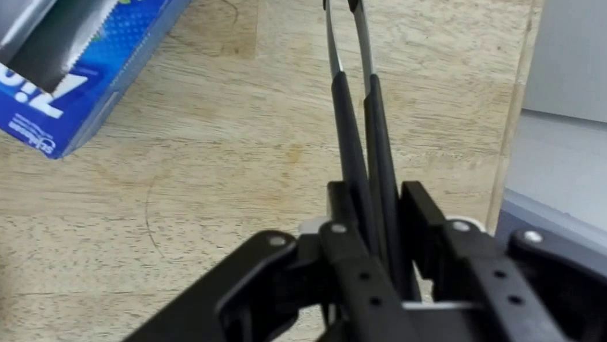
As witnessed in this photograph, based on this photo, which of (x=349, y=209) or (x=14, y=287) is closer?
(x=349, y=209)

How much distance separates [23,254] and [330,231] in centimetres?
29.7

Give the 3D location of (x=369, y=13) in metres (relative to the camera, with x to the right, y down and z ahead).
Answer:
(0.050, -0.121, 0.323)

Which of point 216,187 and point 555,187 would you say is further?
point 555,187

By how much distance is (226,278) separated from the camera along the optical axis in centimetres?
10.4

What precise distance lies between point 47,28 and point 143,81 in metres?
0.092

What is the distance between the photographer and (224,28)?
30.7cm

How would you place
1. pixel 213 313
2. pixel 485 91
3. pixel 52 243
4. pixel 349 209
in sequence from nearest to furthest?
pixel 213 313, pixel 349 209, pixel 52 243, pixel 485 91

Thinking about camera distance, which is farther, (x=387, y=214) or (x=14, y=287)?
(x=14, y=287)

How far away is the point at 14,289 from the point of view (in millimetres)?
325

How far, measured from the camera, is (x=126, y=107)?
0.308 metres

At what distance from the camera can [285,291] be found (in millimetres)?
119

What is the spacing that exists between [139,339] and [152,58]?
10.09 inches

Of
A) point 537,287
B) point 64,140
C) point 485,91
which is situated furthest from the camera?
point 485,91

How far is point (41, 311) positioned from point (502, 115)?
41.1 centimetres

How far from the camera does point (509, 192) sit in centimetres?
68.6

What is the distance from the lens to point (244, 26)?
0.309 meters

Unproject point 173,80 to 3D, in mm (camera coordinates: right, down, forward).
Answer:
(-96, -66, 309)

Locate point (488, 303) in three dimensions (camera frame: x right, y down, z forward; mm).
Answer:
(39, 28, 90)

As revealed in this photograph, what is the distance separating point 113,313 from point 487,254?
0.326 metres

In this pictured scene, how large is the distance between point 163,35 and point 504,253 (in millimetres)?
246

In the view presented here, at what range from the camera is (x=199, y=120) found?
12.63 inches

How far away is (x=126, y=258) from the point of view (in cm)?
33.7
